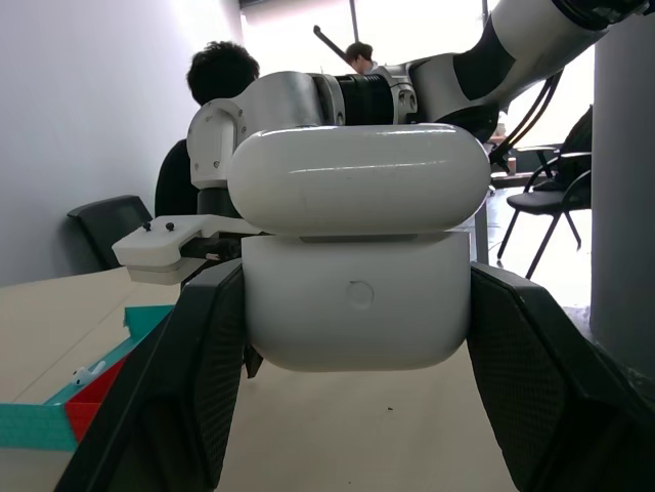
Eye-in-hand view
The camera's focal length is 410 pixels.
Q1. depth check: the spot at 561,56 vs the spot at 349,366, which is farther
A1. spot at 561,56

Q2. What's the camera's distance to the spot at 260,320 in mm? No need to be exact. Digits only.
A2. 86

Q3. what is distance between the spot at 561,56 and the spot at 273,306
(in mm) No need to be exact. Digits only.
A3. 299

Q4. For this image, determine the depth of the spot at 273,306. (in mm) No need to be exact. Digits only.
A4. 85

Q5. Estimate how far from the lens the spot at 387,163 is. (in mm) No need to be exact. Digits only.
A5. 77

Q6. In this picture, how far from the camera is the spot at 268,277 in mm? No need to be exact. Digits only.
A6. 86

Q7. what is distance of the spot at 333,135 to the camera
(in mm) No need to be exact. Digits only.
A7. 81

